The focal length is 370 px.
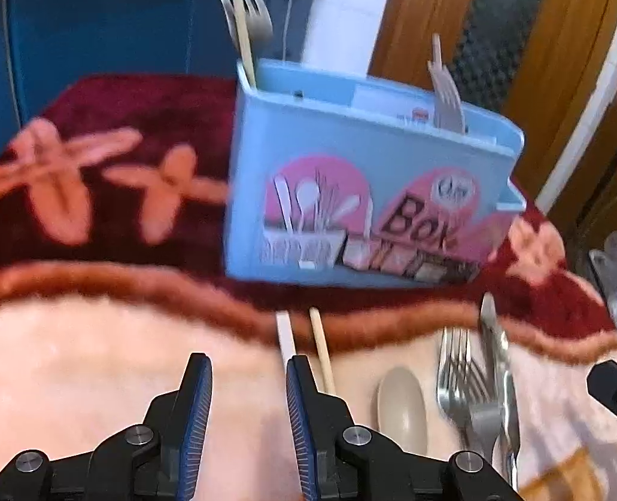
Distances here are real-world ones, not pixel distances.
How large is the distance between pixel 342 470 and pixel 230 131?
1.016 feet

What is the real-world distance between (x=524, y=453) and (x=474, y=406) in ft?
0.17

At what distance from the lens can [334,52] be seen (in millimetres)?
1406

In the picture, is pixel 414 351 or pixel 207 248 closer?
pixel 414 351

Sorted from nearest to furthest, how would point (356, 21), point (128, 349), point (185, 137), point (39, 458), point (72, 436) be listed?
point (39, 458) → point (72, 436) → point (128, 349) → point (185, 137) → point (356, 21)

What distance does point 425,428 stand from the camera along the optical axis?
0.16 meters

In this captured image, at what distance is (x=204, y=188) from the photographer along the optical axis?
0.26 metres

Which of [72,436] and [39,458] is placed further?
[72,436]

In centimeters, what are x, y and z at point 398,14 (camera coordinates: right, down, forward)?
(36.0, -86.1, 112.9)

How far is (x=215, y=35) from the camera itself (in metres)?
0.86

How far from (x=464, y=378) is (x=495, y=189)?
10.7 cm

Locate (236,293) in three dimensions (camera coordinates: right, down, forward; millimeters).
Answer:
(-39, 23, 197)

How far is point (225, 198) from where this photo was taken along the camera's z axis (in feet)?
0.83

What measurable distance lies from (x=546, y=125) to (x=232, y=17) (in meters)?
1.49

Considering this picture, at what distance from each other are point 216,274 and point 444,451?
159 mm

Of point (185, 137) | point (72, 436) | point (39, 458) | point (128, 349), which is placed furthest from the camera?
point (185, 137)

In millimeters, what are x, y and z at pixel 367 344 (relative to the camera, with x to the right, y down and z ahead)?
(33, 50, 194)

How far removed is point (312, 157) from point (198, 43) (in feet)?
2.85

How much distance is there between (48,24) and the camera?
16.18 inches

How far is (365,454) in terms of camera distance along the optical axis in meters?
0.07

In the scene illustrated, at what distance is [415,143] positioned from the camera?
0.527 feet

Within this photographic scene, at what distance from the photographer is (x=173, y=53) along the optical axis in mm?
755

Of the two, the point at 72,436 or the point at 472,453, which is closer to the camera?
the point at 472,453
